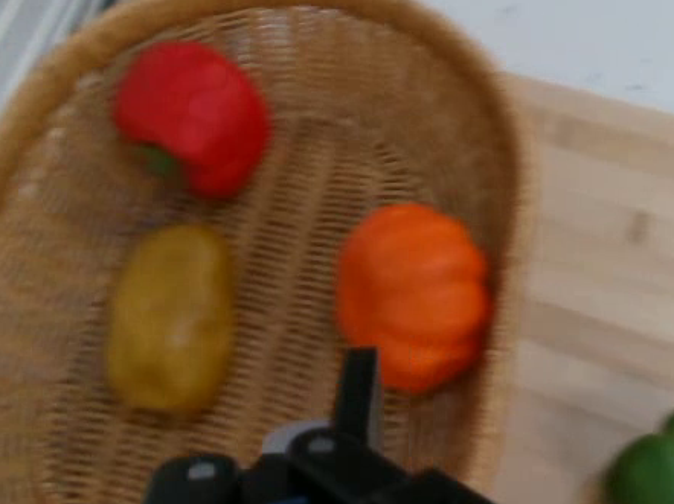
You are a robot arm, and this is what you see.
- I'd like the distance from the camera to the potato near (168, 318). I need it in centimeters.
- 40.3 cm
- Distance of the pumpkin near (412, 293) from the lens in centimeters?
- 38.3 cm
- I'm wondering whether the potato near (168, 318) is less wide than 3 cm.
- No
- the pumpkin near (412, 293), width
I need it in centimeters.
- 7.0 cm
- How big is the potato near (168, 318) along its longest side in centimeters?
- 8.6 cm
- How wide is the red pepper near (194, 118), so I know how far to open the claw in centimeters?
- 7.8 cm
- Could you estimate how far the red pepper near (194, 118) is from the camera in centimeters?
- 45.0 cm
